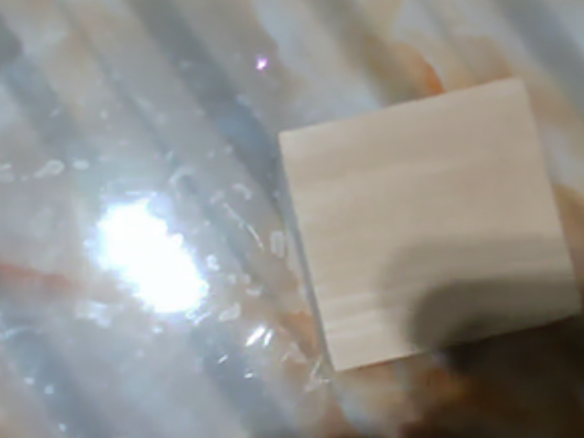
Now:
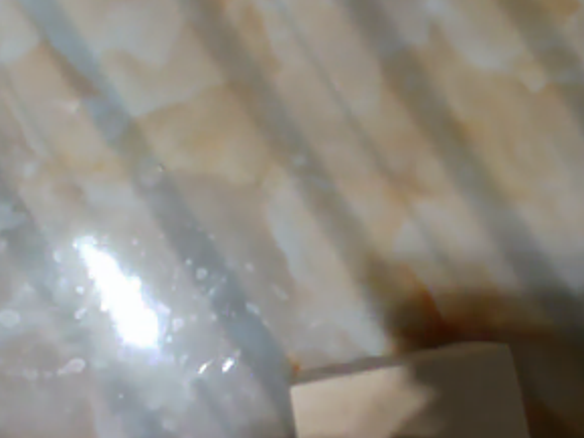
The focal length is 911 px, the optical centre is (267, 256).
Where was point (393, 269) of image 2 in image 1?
[392, 49]
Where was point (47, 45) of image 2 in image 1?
out of view
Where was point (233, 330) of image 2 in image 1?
[222, 124]
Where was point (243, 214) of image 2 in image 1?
out of view
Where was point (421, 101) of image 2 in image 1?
out of view
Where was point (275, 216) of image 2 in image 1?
out of view
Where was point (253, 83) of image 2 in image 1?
out of view
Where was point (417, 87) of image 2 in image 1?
out of view
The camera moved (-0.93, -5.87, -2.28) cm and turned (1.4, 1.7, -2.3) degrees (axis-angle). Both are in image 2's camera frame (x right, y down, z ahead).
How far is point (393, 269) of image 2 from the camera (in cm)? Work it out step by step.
In image 1: (392, 49)
Lens distortion: small
With the camera's turn undone = (392, 49) rotated by (-1.4, -1.7, 2.3) degrees = (372, 78)
Parallax in y = 78 - 269 = -191 px
Pixels from centre = 78 - 256 = -178 px
Depth = (focal length * move down - pixels from centre * move ahead) / parallax = (911 * (-5.87) - (-178) * (-2.28)) / (-191) = (-5347.57 - 405.84) / (-191) = -5753.41 / (-191) = 30.1 cm
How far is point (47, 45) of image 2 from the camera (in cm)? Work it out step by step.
In image 1: out of view, so can't triangulate
Depth: about 30.4 cm
